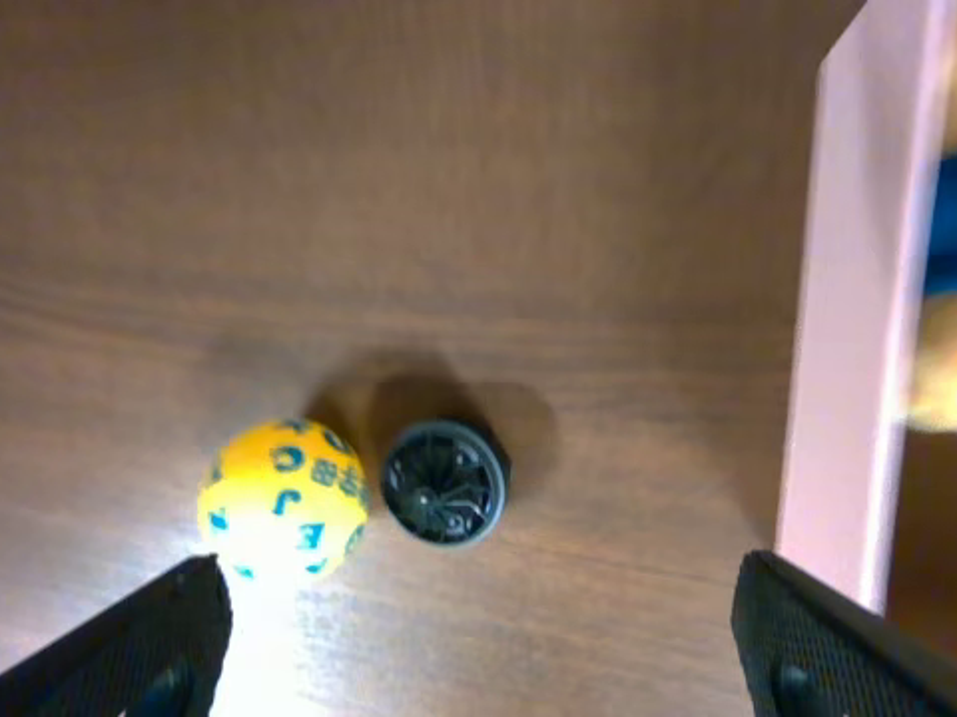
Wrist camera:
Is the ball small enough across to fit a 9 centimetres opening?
Yes

